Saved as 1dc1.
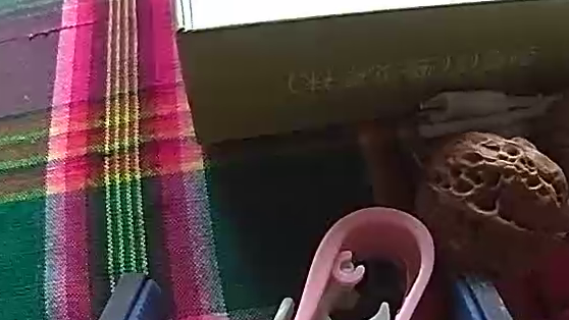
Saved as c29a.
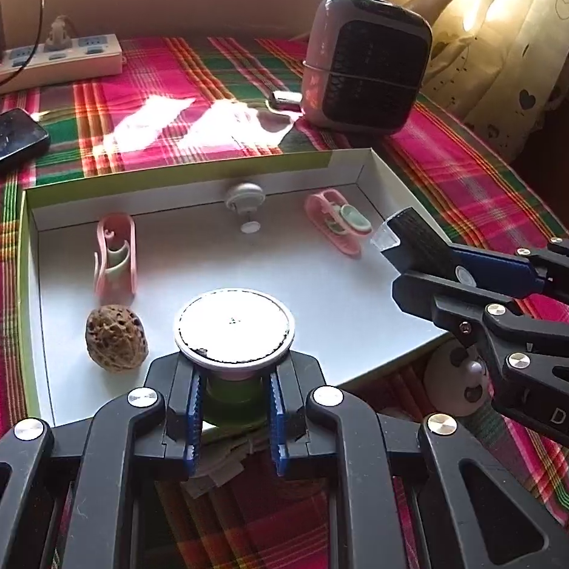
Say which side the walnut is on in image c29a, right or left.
Left.

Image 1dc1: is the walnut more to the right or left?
Right.

